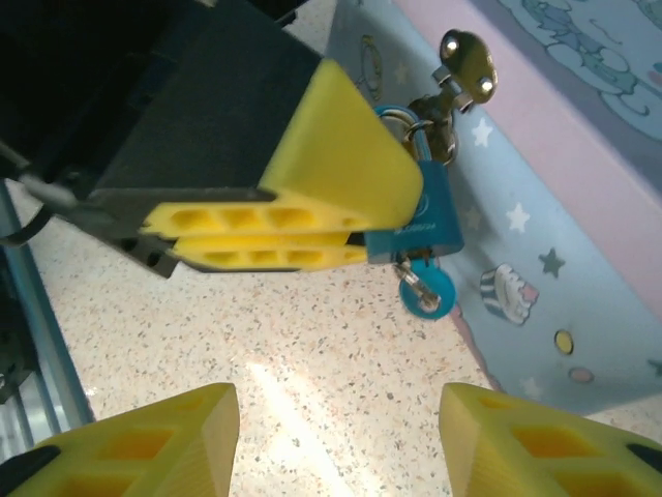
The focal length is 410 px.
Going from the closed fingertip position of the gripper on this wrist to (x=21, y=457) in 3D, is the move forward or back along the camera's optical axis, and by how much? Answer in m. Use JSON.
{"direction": "back", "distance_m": 0.030}

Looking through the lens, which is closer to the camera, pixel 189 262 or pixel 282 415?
pixel 189 262

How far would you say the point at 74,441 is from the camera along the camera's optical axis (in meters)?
0.066

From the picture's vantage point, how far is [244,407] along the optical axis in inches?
9.88

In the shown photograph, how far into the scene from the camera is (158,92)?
0.288ft

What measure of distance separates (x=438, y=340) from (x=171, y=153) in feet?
0.563

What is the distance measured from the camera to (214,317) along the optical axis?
0.916ft

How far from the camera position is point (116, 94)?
98mm

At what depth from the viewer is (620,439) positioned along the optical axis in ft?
0.211

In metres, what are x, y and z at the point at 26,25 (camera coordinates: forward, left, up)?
(0.079, 0.060, 0.045)

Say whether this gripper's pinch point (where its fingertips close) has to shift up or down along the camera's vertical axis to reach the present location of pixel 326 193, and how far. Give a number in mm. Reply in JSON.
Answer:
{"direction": "up", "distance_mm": 47}

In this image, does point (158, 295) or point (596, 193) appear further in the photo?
point (158, 295)

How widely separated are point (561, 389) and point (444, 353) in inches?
4.16

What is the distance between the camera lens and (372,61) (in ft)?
0.464

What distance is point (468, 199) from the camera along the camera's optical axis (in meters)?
0.112

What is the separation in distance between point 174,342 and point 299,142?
247mm

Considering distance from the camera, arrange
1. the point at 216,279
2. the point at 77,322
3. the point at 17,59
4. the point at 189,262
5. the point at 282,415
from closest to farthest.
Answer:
the point at 17,59
the point at 189,262
the point at 282,415
the point at 216,279
the point at 77,322

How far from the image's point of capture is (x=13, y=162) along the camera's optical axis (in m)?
0.093

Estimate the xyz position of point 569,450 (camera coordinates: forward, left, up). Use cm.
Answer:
(6.8, -4.0, -3.4)

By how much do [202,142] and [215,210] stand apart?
0.015m

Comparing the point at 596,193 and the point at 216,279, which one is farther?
the point at 216,279

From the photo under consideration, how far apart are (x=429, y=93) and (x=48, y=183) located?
0.101 metres

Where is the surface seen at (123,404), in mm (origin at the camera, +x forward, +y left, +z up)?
(292, 152, -110)

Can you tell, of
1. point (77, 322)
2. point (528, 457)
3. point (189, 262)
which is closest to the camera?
point (528, 457)

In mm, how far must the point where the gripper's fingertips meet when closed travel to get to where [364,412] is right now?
138

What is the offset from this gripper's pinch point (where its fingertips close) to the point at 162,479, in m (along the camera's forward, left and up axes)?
(-0.036, 0.026, 0.002)
